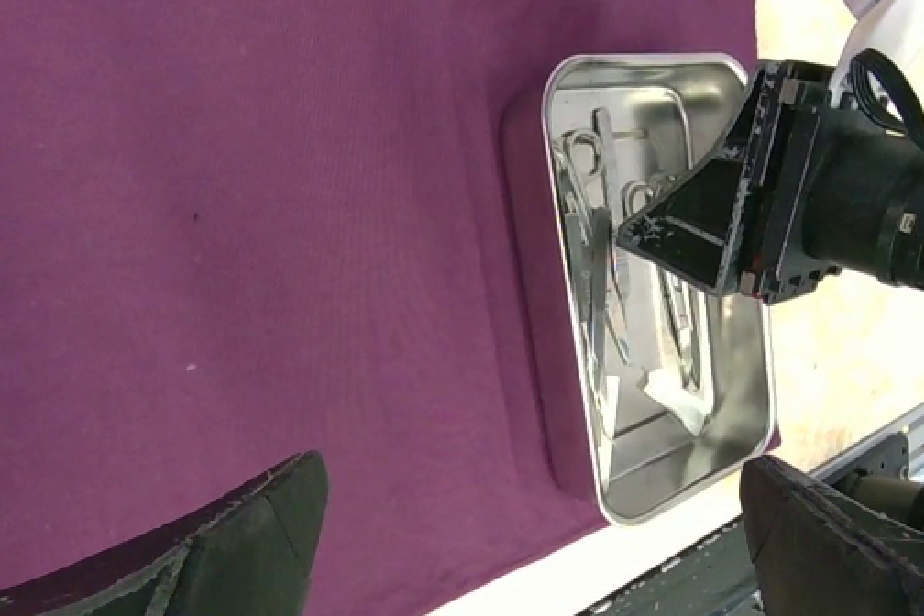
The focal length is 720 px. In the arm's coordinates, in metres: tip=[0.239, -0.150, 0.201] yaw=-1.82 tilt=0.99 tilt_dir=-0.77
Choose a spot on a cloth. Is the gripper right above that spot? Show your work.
Cloth: pixel (224, 235)
Going straight down, the gripper lands at: (269, 408)
Error right in the picture ≈ -0.018 m
Error up in the picture ≈ 0.071 m
Picture right, in the arm's axes = (cos(yaw), sin(yaw)) = (cos(-1.82), sin(-1.82)) = (-0.247, -0.969)
Picture up, in the arm's axes = (-sin(yaw), cos(yaw)) = (0.969, -0.247)
Move = error right × picture right + error up × picture up = -0.018 × (-0.247, -0.969) + 0.071 × (0.969, -0.247) = (0.073, 0.000) m
Target = tip + move = (0.239, -0.150) + (0.073, 0.000) = (0.312, -0.150) m
Distance to move = √(0.073² + 0.000²) = 0.073 m
Lined up (within 0.02 m)? 0.073 ≥ 0.02, so no
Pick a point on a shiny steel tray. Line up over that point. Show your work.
Shiny steel tray: pixel (673, 404)
Going straight down, the gripper lands at: (269, 408)
Error right in the picture ≈ 0.253 m
Error up in the picture ≈ -0.012 m
Picture right, in the arm's axes = (cos(yaw), sin(yaw)) = (cos(-1.82), sin(-1.82)) = (-0.247, -0.969)
Picture up, in the arm's axes = (-sin(yaw), cos(yaw)) = (0.969, -0.247)
Move = error right × picture right + error up × picture up = 0.253 × (-0.247, -0.969) + (-0.012) × (0.969, -0.247) = (-0.074, -0.242) m
Target = tip + move = (0.239, -0.150) + (-0.074, -0.242) = (0.165, -0.392) m
Distance to move = √((-0.074)² + (-0.242)²) = 0.253 m
Lined up already (within 0.02 m)? 0.253 ≥ 0.02, so no
